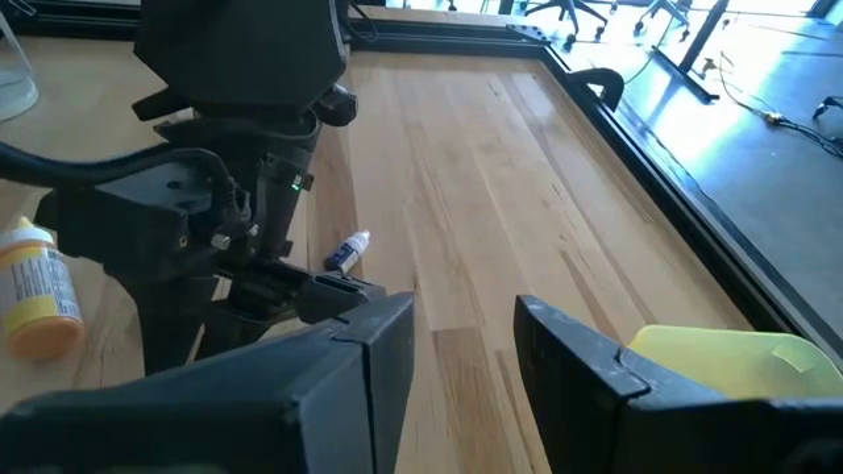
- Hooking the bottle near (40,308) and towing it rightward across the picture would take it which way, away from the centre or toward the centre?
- toward the centre
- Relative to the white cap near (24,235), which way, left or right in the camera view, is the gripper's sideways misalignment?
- right
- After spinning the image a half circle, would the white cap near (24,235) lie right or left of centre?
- right
